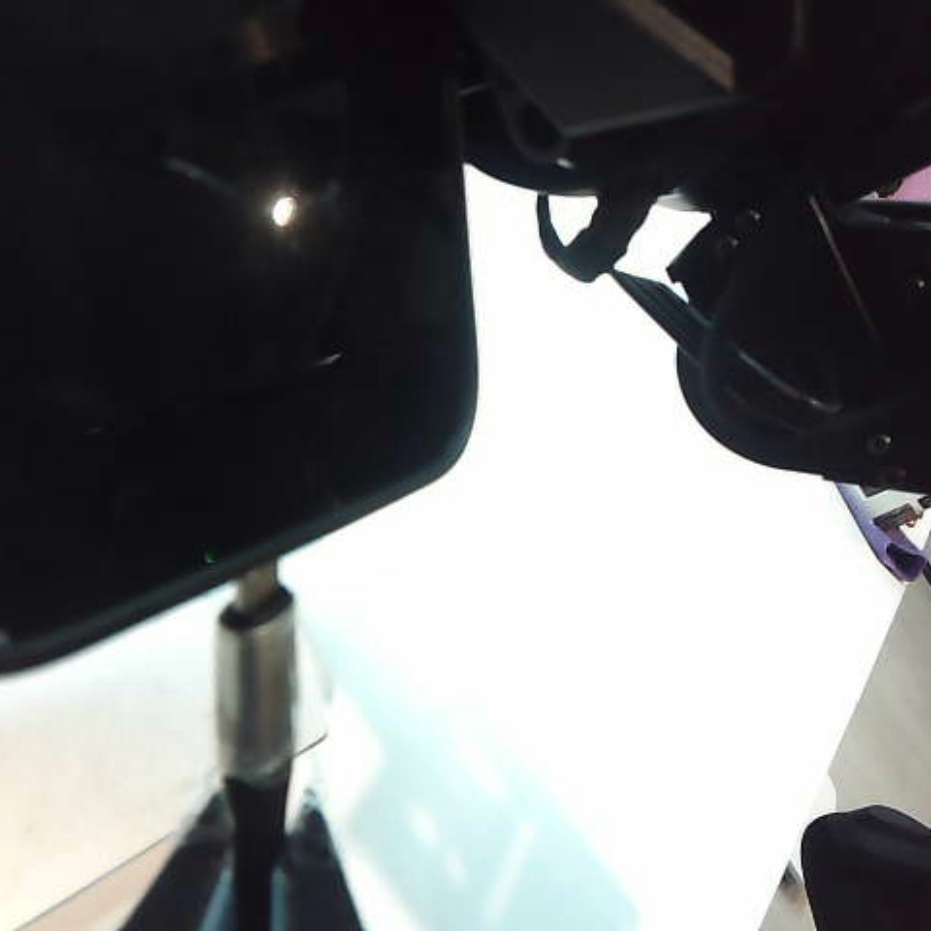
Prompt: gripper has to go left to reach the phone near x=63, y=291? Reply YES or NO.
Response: YES

